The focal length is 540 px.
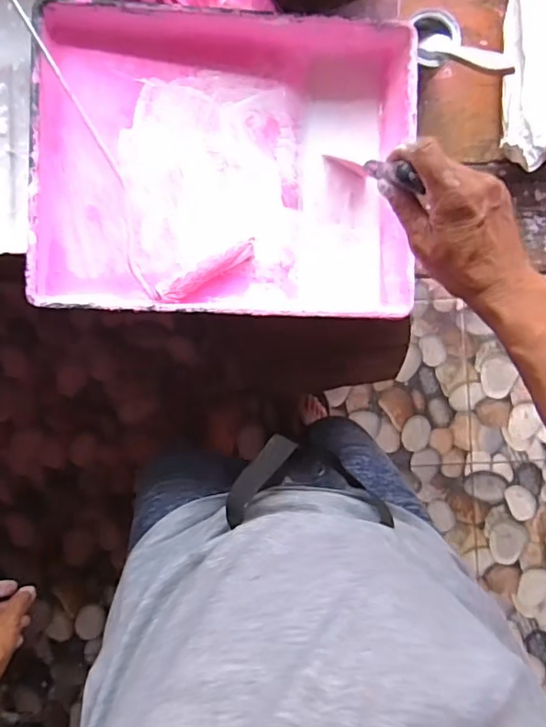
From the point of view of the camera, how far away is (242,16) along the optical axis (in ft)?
1.55

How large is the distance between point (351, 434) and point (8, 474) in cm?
97.1

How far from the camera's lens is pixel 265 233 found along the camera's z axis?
538 millimetres

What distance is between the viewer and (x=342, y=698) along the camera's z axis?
0.866 feet

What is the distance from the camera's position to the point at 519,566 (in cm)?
146.1

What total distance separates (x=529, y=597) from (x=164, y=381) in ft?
3.47

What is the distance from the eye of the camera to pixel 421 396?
1401 mm

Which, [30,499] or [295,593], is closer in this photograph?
[295,593]

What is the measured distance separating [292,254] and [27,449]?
40.56 inches

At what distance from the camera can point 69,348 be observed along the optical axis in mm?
1266

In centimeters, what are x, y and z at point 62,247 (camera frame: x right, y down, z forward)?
(-20.1, -11.1, 48.0)

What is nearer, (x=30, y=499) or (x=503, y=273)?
(x=503, y=273)

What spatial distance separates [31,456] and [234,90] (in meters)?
1.09

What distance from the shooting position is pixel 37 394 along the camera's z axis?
1286mm

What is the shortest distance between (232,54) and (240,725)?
20.41 inches

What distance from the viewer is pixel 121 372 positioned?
1.27 m

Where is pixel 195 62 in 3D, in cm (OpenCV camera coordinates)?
(-7.9, -29.4, 49.8)

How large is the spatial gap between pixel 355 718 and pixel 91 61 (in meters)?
0.54

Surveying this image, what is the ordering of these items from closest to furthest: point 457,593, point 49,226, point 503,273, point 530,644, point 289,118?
point 503,273, point 457,593, point 49,226, point 289,118, point 530,644

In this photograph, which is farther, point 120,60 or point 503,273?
point 120,60

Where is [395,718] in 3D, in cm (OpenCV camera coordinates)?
(5.2, 15.8, 26.4)

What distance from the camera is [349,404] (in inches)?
54.07

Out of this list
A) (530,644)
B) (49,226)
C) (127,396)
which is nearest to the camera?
(49,226)
